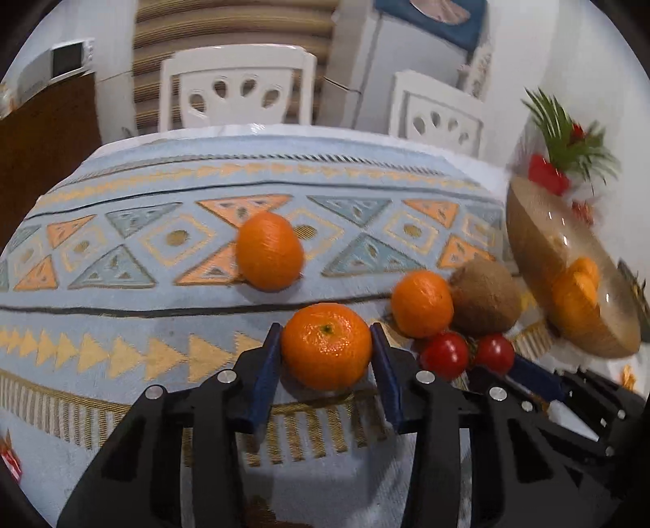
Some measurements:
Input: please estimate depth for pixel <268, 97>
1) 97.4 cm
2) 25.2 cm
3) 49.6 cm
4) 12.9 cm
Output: 3)
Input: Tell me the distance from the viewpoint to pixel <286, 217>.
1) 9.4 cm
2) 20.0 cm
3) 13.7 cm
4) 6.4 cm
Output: 2)
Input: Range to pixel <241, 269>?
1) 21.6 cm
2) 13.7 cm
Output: 2)
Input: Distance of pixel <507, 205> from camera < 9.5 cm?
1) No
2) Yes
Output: 1)
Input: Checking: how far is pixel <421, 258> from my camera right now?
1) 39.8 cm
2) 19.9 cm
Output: 2)
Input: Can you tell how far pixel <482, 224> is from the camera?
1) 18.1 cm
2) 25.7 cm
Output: 2)
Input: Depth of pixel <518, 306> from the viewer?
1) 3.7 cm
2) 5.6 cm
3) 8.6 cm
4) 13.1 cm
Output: 4)
